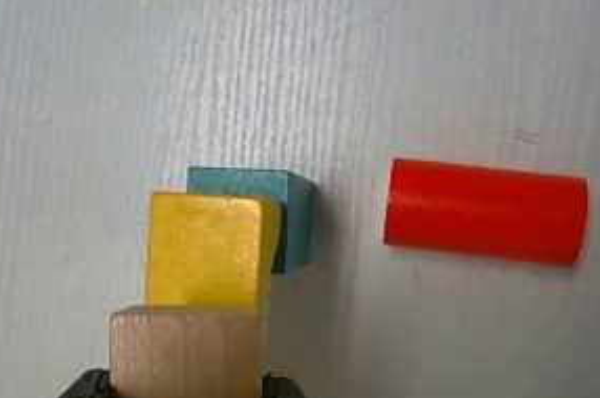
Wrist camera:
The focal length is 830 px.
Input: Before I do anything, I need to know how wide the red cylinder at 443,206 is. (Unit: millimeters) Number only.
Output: 23
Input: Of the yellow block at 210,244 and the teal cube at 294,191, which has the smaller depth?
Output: yellow block
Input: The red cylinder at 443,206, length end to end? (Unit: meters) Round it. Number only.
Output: 0.05
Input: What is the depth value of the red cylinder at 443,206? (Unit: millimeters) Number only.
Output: 215
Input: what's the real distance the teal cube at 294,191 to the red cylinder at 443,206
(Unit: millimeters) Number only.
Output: 41
